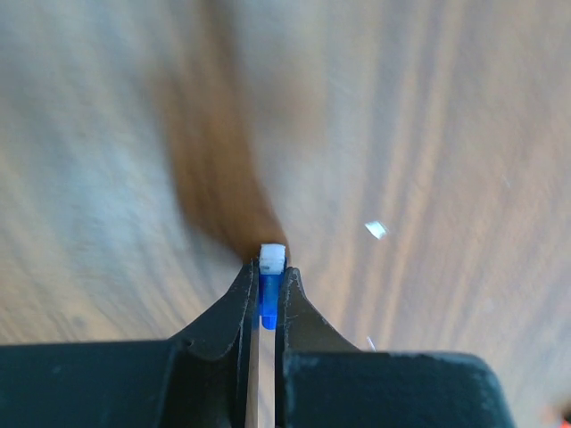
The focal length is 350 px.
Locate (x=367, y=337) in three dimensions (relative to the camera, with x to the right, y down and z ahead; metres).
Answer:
(0.044, 0.069, 0.199)

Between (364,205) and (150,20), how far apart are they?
0.102 metres

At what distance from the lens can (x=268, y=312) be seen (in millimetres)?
94

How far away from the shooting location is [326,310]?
0.589 ft

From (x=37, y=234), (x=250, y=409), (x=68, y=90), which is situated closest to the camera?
(x=250, y=409)

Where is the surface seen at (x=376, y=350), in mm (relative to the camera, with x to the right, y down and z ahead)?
(49, 77, 200)

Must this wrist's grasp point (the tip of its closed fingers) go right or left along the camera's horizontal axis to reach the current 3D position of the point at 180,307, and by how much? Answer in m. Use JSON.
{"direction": "left", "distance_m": 0.042}

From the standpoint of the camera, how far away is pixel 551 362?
27.2cm

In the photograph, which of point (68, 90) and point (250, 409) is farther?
point (68, 90)

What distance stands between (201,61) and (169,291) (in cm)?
9.5

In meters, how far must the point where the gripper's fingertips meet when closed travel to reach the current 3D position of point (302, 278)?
0.021

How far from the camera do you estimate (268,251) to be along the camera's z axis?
0.467ft

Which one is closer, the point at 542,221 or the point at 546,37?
the point at 546,37

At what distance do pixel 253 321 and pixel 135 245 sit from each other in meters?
0.071

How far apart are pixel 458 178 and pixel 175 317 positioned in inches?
5.59

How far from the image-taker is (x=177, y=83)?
10.8 centimetres

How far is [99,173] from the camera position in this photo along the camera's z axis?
117mm

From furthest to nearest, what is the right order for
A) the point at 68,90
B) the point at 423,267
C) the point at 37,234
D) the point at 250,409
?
the point at 423,267 → the point at 37,234 → the point at 68,90 → the point at 250,409

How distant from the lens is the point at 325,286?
0.170 meters

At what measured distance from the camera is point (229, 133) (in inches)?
4.72

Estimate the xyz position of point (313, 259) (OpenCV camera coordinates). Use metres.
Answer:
(0.010, 0.020, 0.159)

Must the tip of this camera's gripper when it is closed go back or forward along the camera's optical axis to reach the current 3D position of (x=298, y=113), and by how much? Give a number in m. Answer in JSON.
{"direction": "back", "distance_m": 0.027}

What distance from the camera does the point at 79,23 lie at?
95 mm

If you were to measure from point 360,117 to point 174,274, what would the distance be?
0.098 meters

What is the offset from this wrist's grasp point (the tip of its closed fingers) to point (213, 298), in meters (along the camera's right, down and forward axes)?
(-0.027, 0.013, 0.010)

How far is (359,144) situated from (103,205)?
0.097 m
